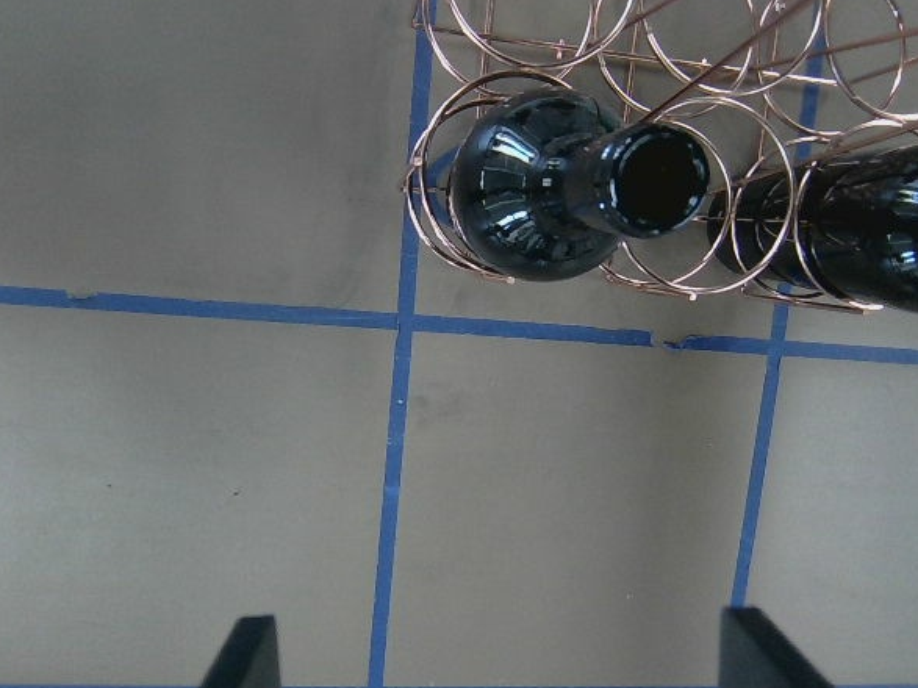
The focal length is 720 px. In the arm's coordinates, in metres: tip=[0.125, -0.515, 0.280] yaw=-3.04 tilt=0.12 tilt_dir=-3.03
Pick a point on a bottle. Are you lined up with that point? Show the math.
Bottle: pixel (552, 182)
Spot straight below the gripper: (406, 416)
Gap right in the image ≈ 0.036 m
Gap up in the image ≈ 0.110 m
Image right, in the arm's axes = (cos(yaw), sin(yaw)) = (cos(-3.04), sin(-3.04)) = (-0.995, -0.101)
Image up, in the arm's axes = (-sin(yaw), cos(yaw)) = (0.101, -0.995)
Move = gap right * image right + gap up * image up = 0.036 * (-0.995, -0.101) + 0.110 * (0.101, -0.995) = (-0.025, -0.113) m
Target = tip + move = (0.125, -0.515) + (-0.025, -0.113) = (0.100, -0.628) m
Distance to move = sqrt((-0.025)^2 + (-0.113)^2) = 0.116 m
Lined up (within 0.02 m)? 0.116 >= 0.02, so no
